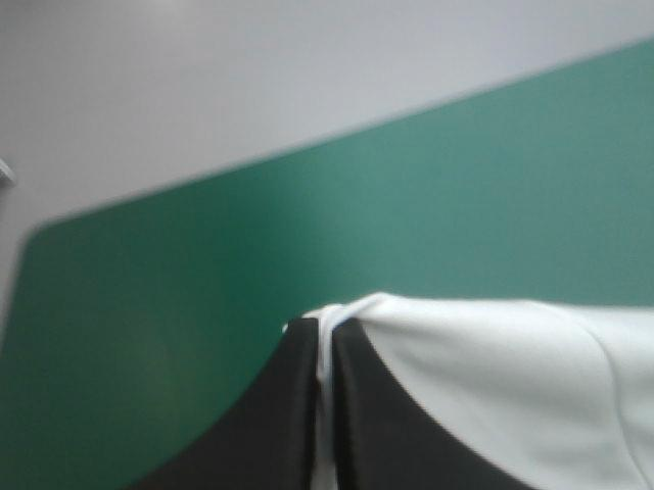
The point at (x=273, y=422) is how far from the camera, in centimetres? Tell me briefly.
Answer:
The range from the camera to the point at (x=273, y=422) is 7.4cm.
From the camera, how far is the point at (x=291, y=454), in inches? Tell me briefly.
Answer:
Measured from the camera, the point at (x=291, y=454) is 2.6in away.
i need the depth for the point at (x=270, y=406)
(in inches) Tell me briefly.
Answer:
From the viewpoint of this photo, the point at (x=270, y=406) is 3.1in away.
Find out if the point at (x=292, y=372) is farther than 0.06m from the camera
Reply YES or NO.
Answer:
YES
